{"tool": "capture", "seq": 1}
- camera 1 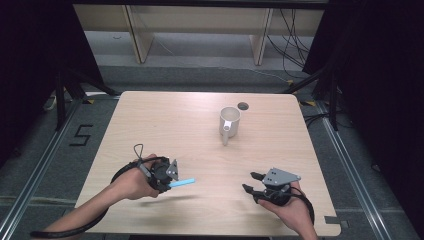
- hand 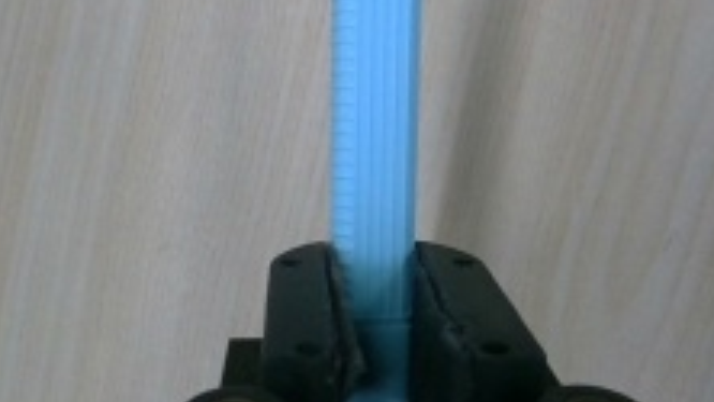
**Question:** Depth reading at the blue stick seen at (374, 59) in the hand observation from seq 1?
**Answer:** 0.083 m

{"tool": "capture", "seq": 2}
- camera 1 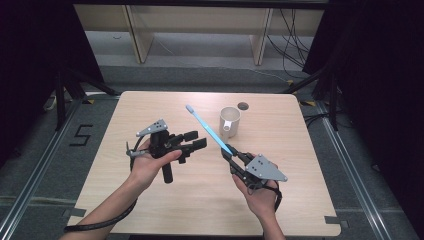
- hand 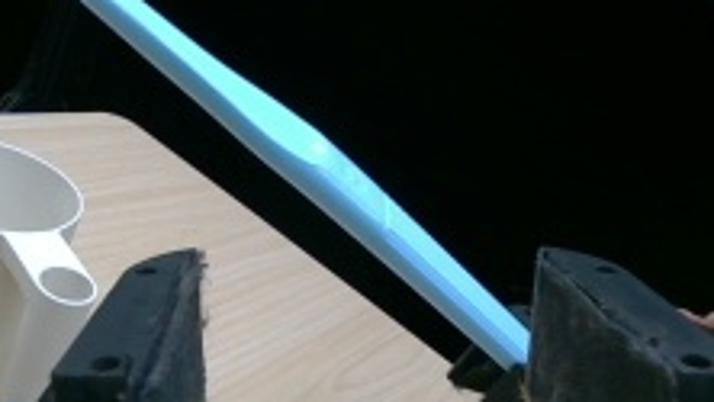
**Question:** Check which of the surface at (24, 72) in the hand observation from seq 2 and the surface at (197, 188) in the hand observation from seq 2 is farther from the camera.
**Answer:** the surface at (24, 72) in the hand observation from seq 2

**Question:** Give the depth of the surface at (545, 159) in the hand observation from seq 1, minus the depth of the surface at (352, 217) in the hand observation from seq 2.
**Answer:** 0.034 m

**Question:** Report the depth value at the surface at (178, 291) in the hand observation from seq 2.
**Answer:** 0.086 m

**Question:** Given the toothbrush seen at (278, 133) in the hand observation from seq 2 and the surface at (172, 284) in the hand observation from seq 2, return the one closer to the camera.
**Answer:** the surface at (172, 284) in the hand observation from seq 2

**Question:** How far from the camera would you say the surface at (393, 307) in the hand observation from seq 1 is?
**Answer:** 0.087 m

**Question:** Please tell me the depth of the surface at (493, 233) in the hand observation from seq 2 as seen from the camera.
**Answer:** 1.101 m

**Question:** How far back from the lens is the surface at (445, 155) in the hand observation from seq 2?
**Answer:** 1.113 m

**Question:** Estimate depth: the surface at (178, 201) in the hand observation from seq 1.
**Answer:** 0.170 m

